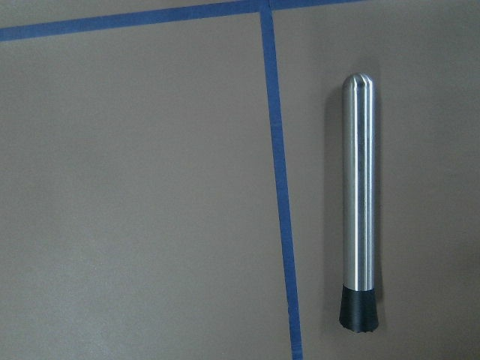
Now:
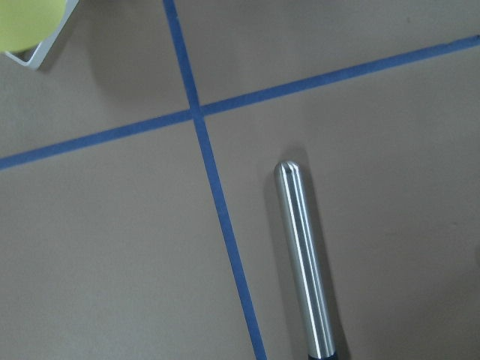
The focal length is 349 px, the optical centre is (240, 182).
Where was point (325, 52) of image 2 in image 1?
out of view
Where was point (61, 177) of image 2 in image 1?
[101, 57]
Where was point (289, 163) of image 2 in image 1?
[363, 76]
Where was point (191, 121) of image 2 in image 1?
[257, 13]
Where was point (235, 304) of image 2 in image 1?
[274, 226]
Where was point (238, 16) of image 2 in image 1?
out of view
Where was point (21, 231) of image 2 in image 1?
[49, 113]
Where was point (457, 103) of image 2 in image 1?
out of view
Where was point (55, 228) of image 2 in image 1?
[88, 115]
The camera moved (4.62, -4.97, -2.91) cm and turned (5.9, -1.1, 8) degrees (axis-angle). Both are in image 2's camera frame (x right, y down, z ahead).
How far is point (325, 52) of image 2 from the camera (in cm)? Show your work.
In image 1: out of view, so can't triangulate
Depth ≈ 31.2 cm
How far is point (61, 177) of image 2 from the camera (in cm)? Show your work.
In image 1: (101, 57)
Lens distortion: small
With the camera's turn undone = (101, 57) rotated by (-5.9, 1.1, -8) degrees = (99, 116)
Parallax in y = 116 - 177 = -61 px
Pixels from centre = 116 - 182 = -66 px
Depth = (focal length * move down - pixels from centre * move ahead) / parallax = (349 * (-4.97) - (-66) * (-2.91)) / (-61) = (-1734.53 - 192.06) / (-61) = -1926.59 / (-61) = 31.6 cm
